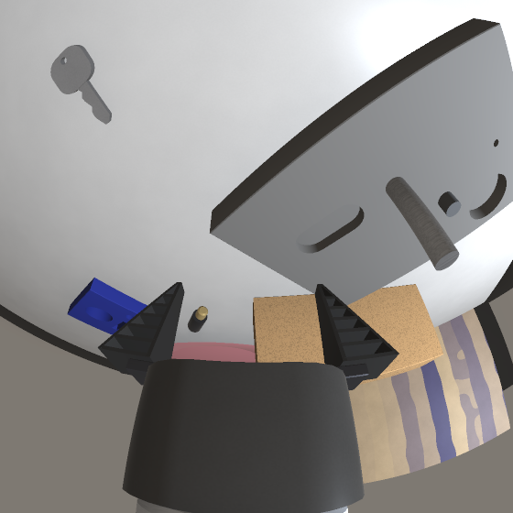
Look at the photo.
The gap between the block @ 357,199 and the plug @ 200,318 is 99 mm.
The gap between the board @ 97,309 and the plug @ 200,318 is 43 mm.
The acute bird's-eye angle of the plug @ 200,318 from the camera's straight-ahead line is 28 deg.
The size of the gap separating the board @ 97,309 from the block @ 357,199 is 142 mm.
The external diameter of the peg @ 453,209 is 13 mm.
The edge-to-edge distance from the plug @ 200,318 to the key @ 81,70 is 182 mm.
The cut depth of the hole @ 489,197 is 11 mm.
